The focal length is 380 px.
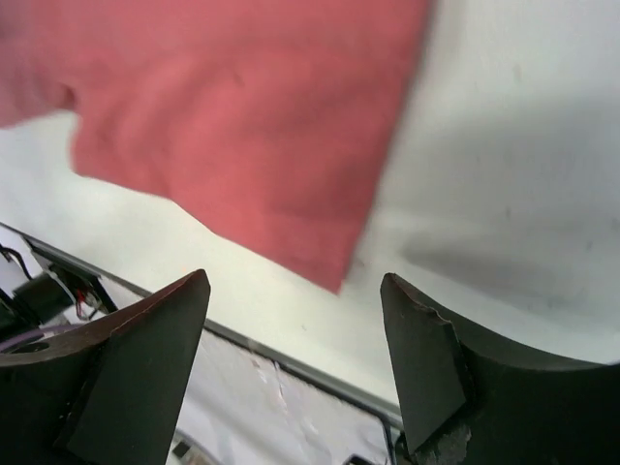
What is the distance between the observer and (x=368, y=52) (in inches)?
4.31

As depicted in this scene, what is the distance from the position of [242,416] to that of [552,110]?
17.31 inches

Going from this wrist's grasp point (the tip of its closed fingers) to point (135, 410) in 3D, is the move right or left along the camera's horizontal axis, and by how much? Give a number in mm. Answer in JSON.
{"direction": "left", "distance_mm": 35}

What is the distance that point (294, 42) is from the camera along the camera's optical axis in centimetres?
12.2

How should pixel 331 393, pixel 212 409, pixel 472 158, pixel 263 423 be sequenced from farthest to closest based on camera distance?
pixel 212 409 > pixel 263 423 > pixel 331 393 > pixel 472 158

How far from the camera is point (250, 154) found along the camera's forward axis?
16.7 cm

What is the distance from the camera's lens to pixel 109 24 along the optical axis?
175 millimetres

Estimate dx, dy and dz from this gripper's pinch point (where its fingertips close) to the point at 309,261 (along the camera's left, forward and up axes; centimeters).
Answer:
(-0.6, 3.5, 0.6)

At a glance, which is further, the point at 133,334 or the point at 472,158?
the point at 472,158

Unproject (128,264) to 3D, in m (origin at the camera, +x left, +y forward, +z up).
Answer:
(0.178, 0.369, -0.026)

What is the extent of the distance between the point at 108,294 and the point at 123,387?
45.0 cm

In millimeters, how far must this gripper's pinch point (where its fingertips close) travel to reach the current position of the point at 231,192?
65

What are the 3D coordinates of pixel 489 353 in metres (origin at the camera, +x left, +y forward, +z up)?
(-0.035, 0.074, -0.022)

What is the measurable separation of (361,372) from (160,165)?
169 mm

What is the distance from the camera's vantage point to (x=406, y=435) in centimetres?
11.6

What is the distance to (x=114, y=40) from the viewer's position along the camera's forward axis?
0.587 feet

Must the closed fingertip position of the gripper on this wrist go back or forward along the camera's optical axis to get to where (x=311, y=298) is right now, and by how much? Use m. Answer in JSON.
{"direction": "forward", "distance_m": 0.067}

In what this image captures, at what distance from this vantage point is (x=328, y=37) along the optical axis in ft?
0.38

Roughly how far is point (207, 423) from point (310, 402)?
37.6 centimetres

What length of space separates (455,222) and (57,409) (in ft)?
0.40

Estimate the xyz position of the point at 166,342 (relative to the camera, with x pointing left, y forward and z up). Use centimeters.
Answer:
(4.1, 10.7, -2.9)

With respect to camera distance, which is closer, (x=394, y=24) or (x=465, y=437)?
(x=465, y=437)

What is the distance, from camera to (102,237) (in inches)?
14.57

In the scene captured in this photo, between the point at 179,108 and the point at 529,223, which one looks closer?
the point at 529,223

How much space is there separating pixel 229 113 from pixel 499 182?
0.11 meters

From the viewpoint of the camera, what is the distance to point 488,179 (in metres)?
0.12

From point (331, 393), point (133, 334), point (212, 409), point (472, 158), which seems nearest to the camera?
point (133, 334)
